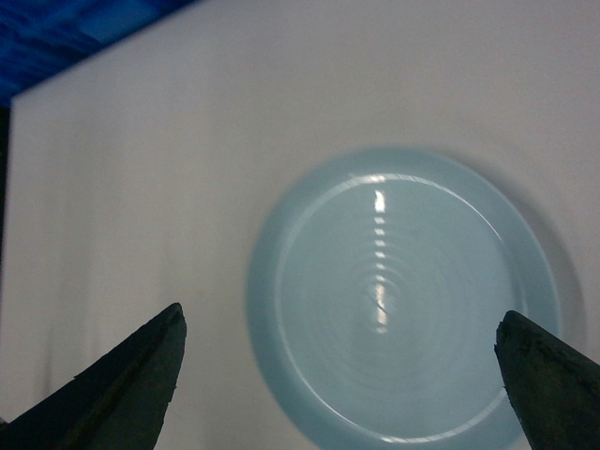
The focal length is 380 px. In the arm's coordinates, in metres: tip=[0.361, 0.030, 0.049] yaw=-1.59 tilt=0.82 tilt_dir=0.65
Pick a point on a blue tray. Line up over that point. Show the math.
Blue tray: at (403, 295)
Where the gripper would land: (453, 294)
Error right in the image ≈ -0.028 m
Error up in the image ≈ -0.002 m
Image right, in the arm's axes = (cos(yaw), sin(yaw)) = (cos(-1.59), sin(-1.59)) = (-0.019, -1.000)
Image up, in the arm's axes = (-sin(yaw), cos(yaw)) = (1.000, -0.019)
Move = error right * image right + error up * image up = -0.028 * (-0.019, -1.000) + (-0.002) * (1.000, -0.019) = (-0.001, 0.028) m
Goal = tip + move = (0.361, 0.030) + (-0.001, 0.028) = (0.360, 0.058) m
Length of the move = sqrt((-0.001)^2 + 0.028^2) = 0.028 m
Lined up before moving (within 0.02 m)? 0.028 >= 0.02, so no
